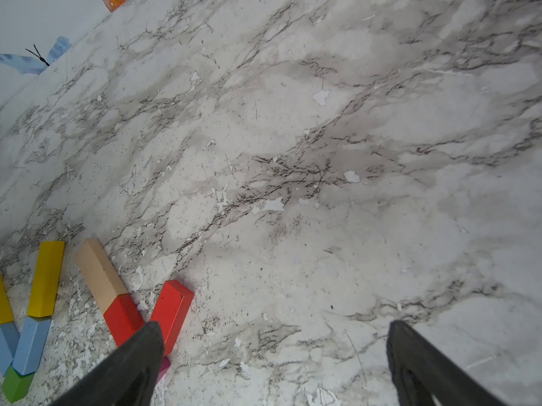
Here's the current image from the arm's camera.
In this image, how far are the gripper's fingertips from the red block located at (x=174, y=301)?
Answer:
The fingertips are 16.2 cm from the red block located at (x=174, y=301).
